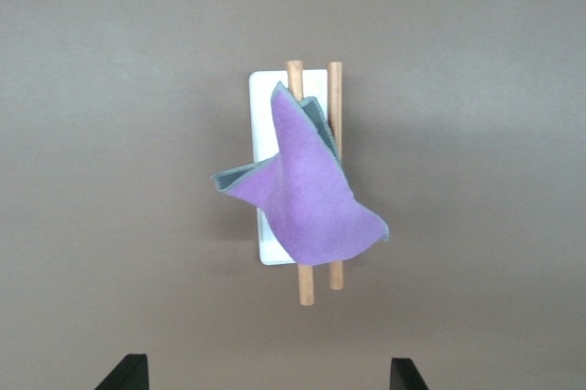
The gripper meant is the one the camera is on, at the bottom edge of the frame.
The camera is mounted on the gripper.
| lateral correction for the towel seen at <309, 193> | right |
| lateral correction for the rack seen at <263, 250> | left |
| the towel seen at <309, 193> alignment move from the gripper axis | right by 0.022 m, up by 0.072 m |
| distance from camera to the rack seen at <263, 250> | 0.541 m |
